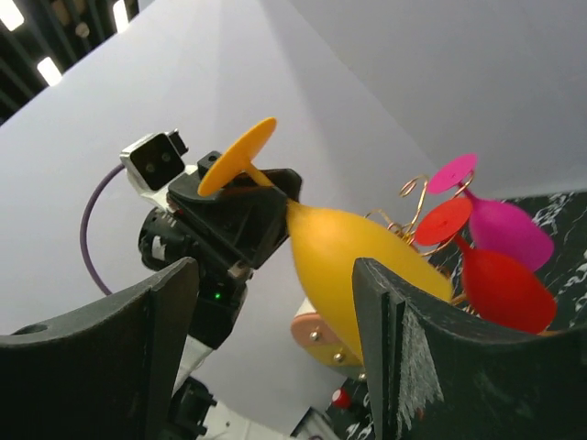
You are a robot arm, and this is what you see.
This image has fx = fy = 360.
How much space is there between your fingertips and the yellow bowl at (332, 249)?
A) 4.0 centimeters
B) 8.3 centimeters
B

